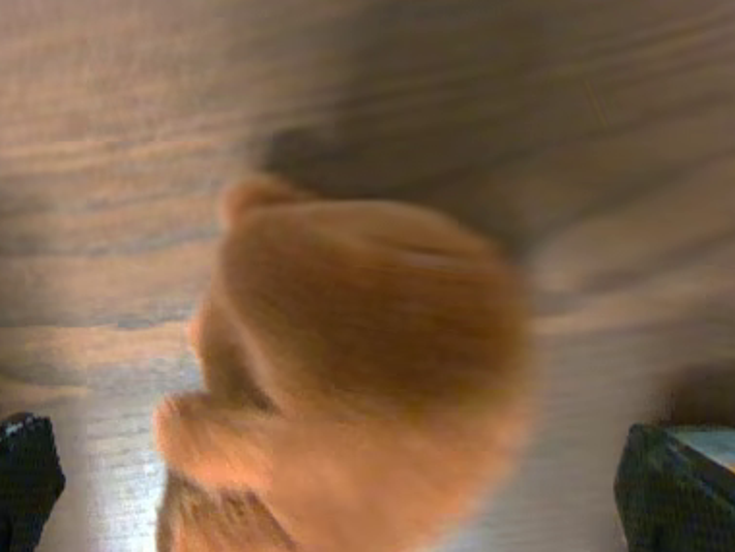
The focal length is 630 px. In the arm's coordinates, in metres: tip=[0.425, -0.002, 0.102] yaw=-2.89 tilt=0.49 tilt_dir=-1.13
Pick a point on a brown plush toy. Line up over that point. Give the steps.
Brown plush toy: pixel (349, 434)
Going straight down, the gripper lands at: (345, 419)
Offset right in the image ≈ 0.001 m
Offset up in the image ≈ -0.003 m
Image right, in the arm's axes = (cos(yaw), sin(yaw)) = (cos(-2.89), sin(-2.89)) = (-0.969, -0.249)
Image up, in the arm's axes = (-sin(yaw), cos(yaw)) = (0.249, -0.969)
Move = offset right × image right + offset up × image up = 0.001 × (-0.969, -0.249) + (-0.003) × (0.249, -0.969) = (-0.002, 0.003) m
Target = tip + move = (0.425, -0.002) + (-0.002, 0.003) = (0.423, 0.001) m
Length of the move = √((-0.002)² + 0.003²) = 0.004 m
Lined up before moving (within 0.02 m)? 0.004 < 0.02, so yes
